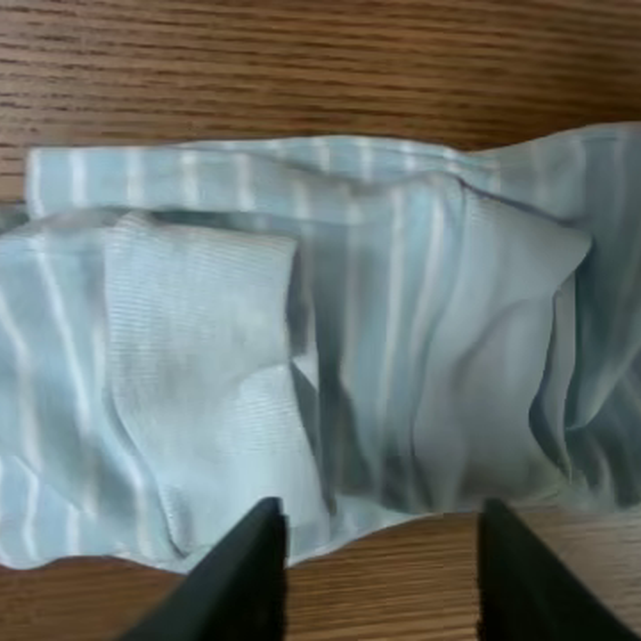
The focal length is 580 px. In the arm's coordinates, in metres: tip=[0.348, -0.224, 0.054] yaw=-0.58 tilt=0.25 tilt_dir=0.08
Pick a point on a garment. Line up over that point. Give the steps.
Garment: at (380, 330)
Where the gripper would land: (346, 409)
Error right in the image ≈ 0.008 m
Error up in the image ≈ 0.019 m
Image right, in the arm's axes = (cos(yaw), sin(yaw)) = (cos(-0.58), sin(-0.58)) = (0.836, -0.548)
Image up, in the arm's axes = (-sin(yaw), cos(yaw)) = (0.548, 0.836)
Move = error right * image right + error up * image up = 0.008 * (0.836, -0.548) + 0.019 * (0.548, 0.836) = (0.017, 0.011) m
Goal = tip + move = (0.348, -0.224) + (0.017, 0.011) = (0.365, -0.213) m
Length of the move = sqrt(0.017^2 + 0.011^2) = 0.02025 m
Lined up before the move (within 0.02 m)? 0.02025 >= 0.02, so no
